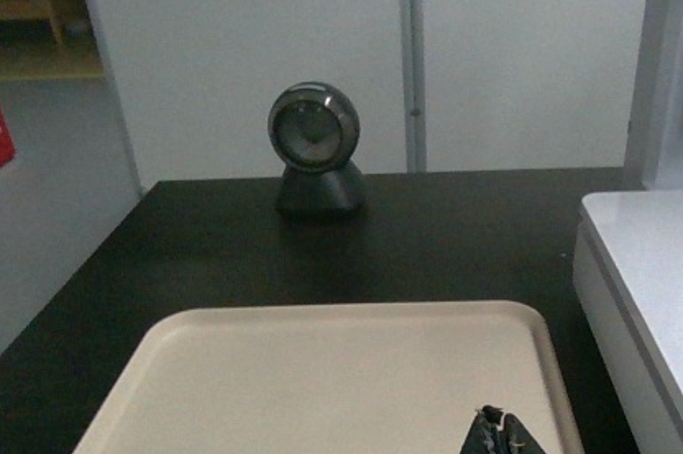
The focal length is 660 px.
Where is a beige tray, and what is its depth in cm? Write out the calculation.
Pixel: (263, 423)
Endpoints: (87, 429), (572, 416)
Apparent span = √((572 - 87)² + (429 - 416)²) = 485 px
Real span ≈ 30.7 cm
Depth = focal length × real span / apparent span = 660 × 30.7 / 485 = 41.8 cm
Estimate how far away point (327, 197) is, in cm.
69.3
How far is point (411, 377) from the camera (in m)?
0.466
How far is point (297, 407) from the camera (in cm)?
44.6
